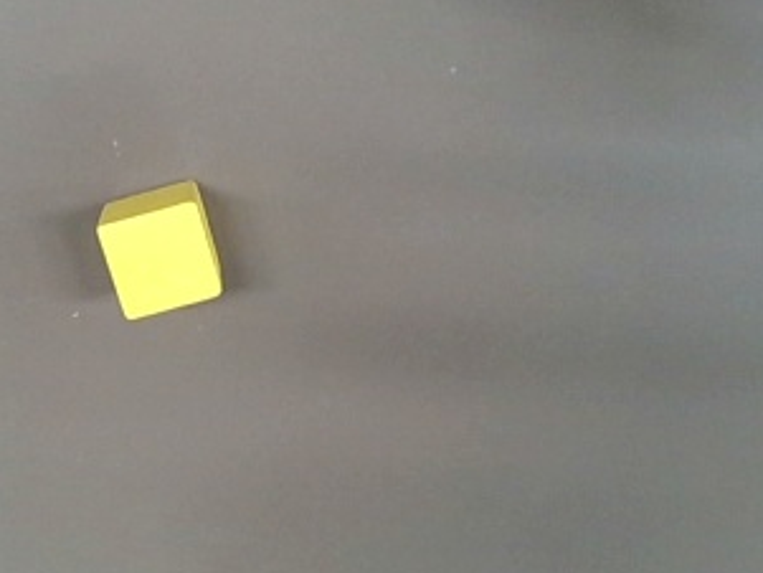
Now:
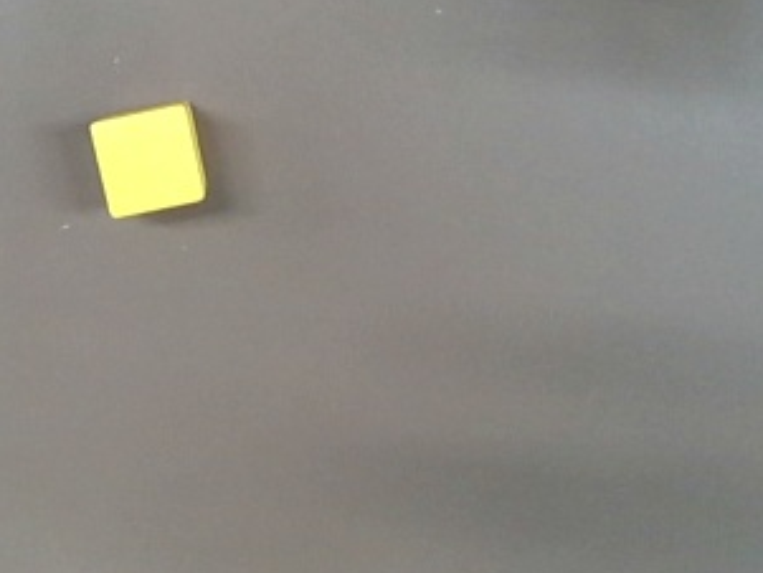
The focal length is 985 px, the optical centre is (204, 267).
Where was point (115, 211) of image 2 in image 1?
[128, 311]
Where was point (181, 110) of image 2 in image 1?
[192, 206]
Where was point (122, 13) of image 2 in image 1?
[118, 94]
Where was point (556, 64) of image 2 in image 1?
[577, 115]
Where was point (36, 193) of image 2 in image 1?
[41, 283]
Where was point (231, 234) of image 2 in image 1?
[248, 309]
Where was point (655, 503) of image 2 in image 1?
[685, 533]
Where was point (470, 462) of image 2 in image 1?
[500, 510]
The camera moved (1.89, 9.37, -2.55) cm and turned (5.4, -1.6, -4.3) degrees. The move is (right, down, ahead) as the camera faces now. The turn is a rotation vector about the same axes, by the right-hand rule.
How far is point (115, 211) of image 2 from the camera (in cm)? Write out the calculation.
Same point in image 1: (128, 311)
Lens distortion: small
With the camera's turn undone = (128, 311) rotated by (-5.4, 1.6, 4.3) degrees = (148, 400)
Disparity in y = 400 − 211 = 189 px
Pixels from centre = 400 − 267 = 133 px
Depth = (focal length × move down − pixels from centre × move ahead) / disparity = (985 × 9.37 − 133 × (-2.55)) / 189 = (9229.45 − (-339.15)) / 189 = 9568.6 / 189 = 50.6 cm
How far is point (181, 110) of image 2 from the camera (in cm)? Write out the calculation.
Same point in image 1: (192, 206)
Lens distortion: small
With the camera's turn undone = (192, 206) rotated by (-5.4, 1.6, 4.3) degrees = (221, 299)
Disparity in y = 299 − 110 = 189 px
Pixels from centre = 299 − 267 = 32 px
Depth = (focal length × move down − pixels from centre × move ahead) / disparity = (985 × 9.37 − 32 × (-2.55)) / 189 = (9229.45 − (-81.6)) / 189 = 9311.05 / 189 = 49.3 cm
